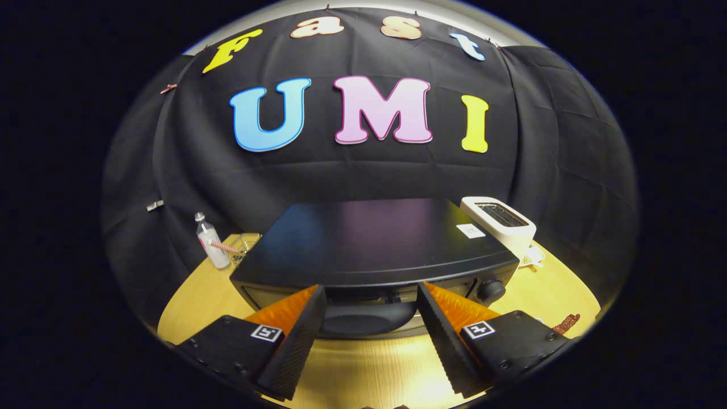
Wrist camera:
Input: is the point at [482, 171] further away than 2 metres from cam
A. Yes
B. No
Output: B. No
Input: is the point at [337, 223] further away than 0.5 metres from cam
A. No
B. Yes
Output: A. No
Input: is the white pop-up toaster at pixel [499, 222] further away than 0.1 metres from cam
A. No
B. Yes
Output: B. Yes
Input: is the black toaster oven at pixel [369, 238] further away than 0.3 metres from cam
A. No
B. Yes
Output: A. No
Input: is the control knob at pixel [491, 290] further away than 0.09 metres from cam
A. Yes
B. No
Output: A. Yes
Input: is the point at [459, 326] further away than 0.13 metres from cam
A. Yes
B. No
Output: B. No
